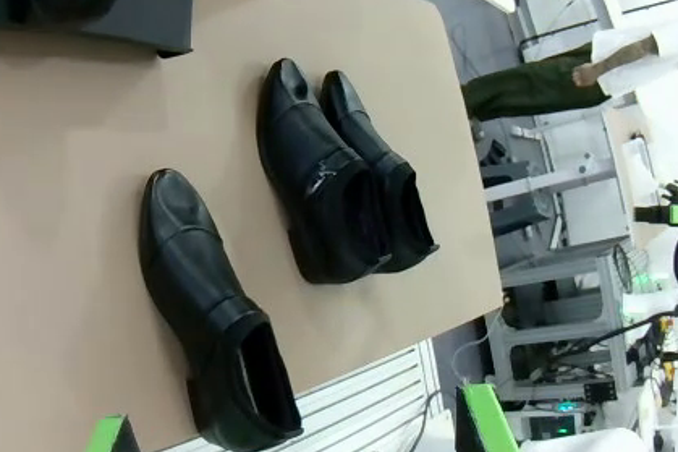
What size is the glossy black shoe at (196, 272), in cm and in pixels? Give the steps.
Real span ≈ 26.8 cm
Edge pixels: (160, 170), (259, 449)
Apparent span = √((259 − 160)² + (449 − 170)²) = 296 px
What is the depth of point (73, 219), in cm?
49.0
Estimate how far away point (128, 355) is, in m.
0.508
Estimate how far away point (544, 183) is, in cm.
248.8
